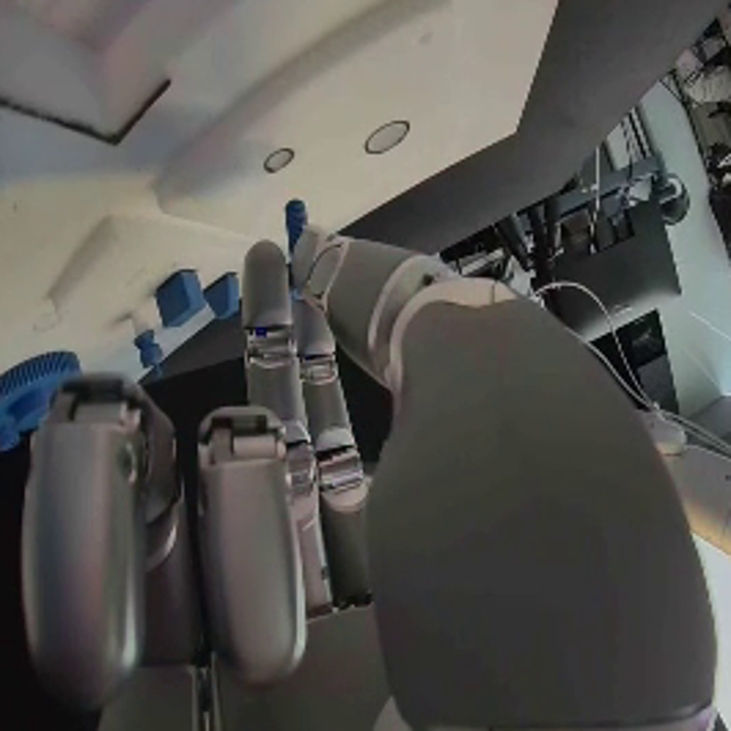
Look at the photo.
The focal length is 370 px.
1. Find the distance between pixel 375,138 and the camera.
6.1 in, roughly.
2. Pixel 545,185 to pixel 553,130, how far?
They're about 9.3 in apart.
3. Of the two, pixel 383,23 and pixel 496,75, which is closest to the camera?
Pixel 383,23.
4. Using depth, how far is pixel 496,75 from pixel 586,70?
Around 3.7 in.
